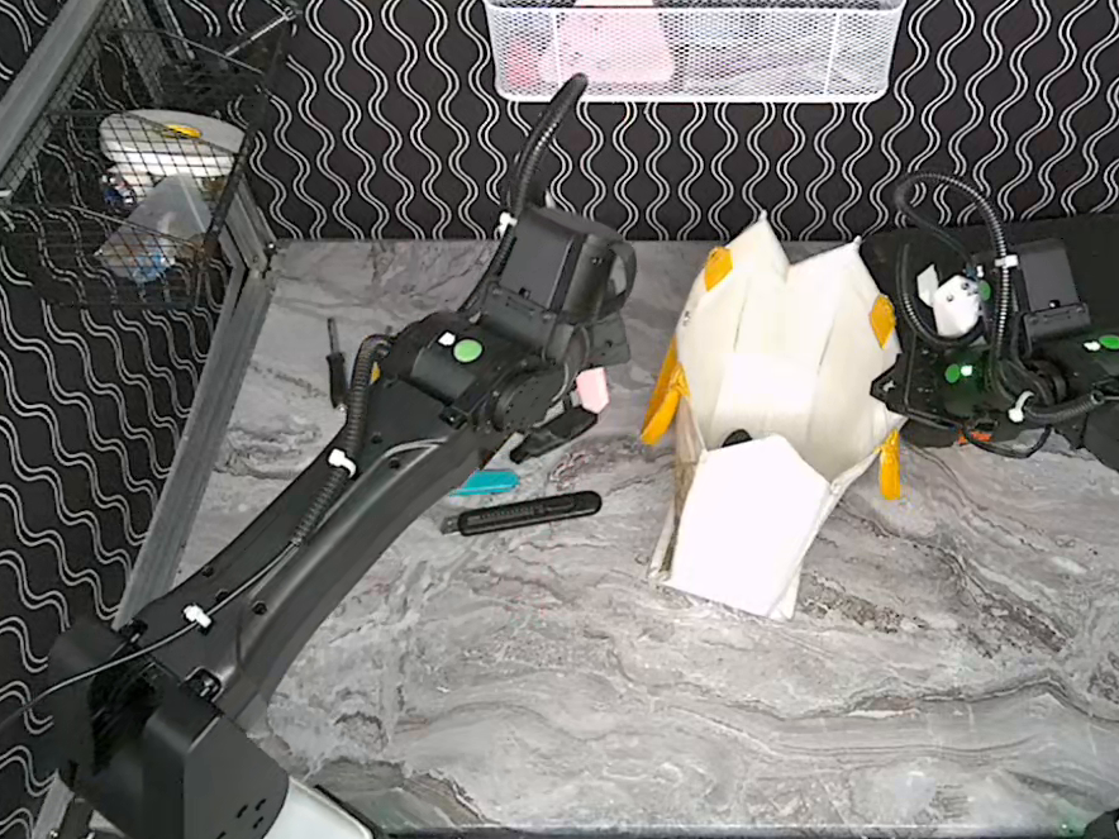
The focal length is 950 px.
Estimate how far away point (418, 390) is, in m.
0.520
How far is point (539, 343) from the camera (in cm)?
57.2
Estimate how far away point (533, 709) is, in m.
0.868
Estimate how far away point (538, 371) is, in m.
0.555
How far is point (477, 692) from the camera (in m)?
0.877
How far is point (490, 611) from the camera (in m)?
0.925
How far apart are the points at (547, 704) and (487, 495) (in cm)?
22.8
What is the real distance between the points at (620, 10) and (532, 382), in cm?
53.1
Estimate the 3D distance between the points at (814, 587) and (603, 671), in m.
0.223
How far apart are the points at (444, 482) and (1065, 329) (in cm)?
44.3
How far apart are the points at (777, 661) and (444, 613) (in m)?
0.327
